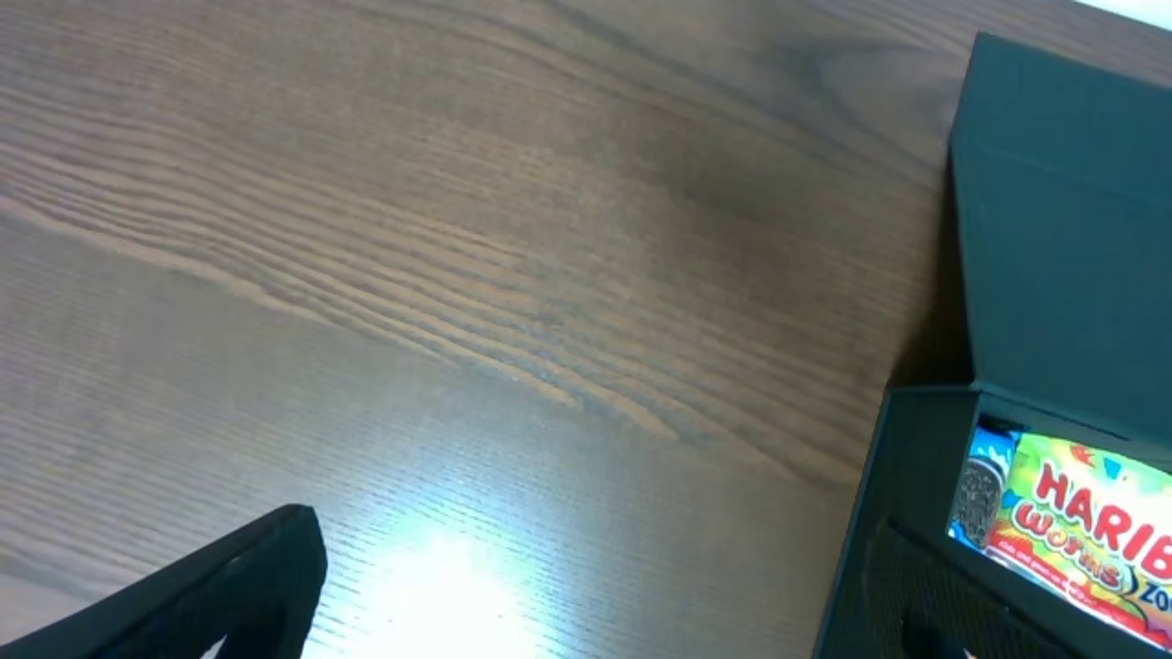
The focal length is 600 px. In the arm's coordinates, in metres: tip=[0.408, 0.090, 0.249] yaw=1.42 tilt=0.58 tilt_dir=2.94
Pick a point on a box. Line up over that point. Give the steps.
Box: at (1059, 145)
Going straight down, the gripper lands at: (571, 442)
Error right in the picture ~ 0.309 m
Error up in the picture ~ 0.191 m
Picture right, in the arm's axes = (cos(yaw), sin(yaw)) = (cos(1.42), sin(1.42)) = (0.150, 0.989)
Picture up, in the arm's axes = (-sin(yaw), cos(yaw)) = (-0.989, 0.150)
Move = error right * picture right + error up * picture up = 0.309 * (0.150, 0.989) + 0.191 * (-0.989, 0.150) = (-0.143, 0.334) m
New position = tip + move = (0.408, 0.090) + (-0.143, 0.334) = (0.265, 0.424) m
Distance to move = sqrt((-0.143)**2 + 0.334**2) = 0.363 m
Lined up already (within 0.02 m)? 0.363 >= 0.02, so no
